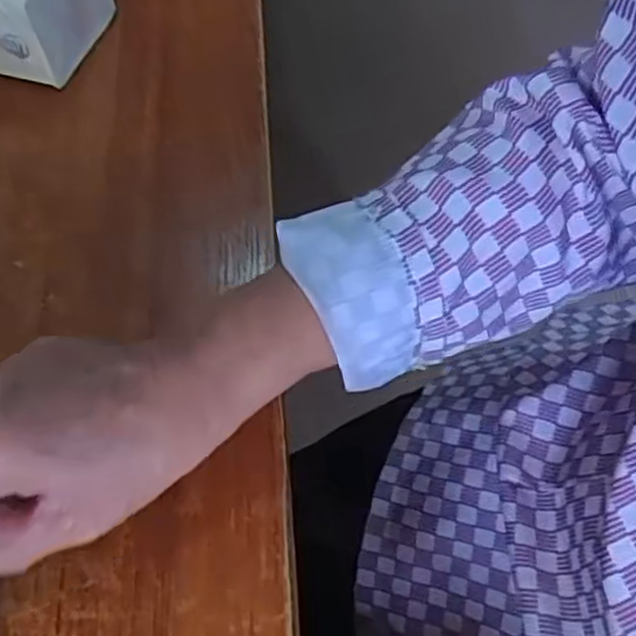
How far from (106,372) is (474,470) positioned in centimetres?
23.4

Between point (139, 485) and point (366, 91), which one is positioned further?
point (366, 91)

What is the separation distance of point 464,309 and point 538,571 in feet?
0.471

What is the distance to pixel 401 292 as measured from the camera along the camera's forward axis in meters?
0.296

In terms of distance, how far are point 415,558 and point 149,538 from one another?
0.598 ft

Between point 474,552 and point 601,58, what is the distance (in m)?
0.268

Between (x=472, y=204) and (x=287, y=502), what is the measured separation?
0.149 meters

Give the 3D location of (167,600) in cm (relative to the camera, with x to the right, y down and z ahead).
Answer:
(-6.2, 11.6, 29.8)

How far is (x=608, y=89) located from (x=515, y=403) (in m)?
0.188

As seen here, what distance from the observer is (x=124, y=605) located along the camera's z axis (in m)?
0.296

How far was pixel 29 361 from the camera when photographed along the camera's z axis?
0.282 metres

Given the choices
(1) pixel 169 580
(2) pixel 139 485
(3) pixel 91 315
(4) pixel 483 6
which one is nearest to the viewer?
(2) pixel 139 485

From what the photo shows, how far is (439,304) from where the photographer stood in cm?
30.4

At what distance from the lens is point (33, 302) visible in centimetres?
37.1

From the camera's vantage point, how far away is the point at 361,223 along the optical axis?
30.3 cm

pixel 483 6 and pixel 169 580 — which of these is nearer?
pixel 169 580

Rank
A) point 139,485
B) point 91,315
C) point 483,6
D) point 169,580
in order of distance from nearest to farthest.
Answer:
point 139,485
point 169,580
point 91,315
point 483,6

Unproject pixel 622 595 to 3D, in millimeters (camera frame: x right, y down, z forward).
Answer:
(123, 113, 306)

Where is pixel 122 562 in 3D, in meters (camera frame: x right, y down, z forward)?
(-0.083, 0.103, 0.304)

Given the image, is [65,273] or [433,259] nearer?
[433,259]

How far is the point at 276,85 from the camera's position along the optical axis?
4.970 ft

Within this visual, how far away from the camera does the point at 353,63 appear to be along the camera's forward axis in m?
1.554

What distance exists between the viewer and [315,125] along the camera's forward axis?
159.1 cm
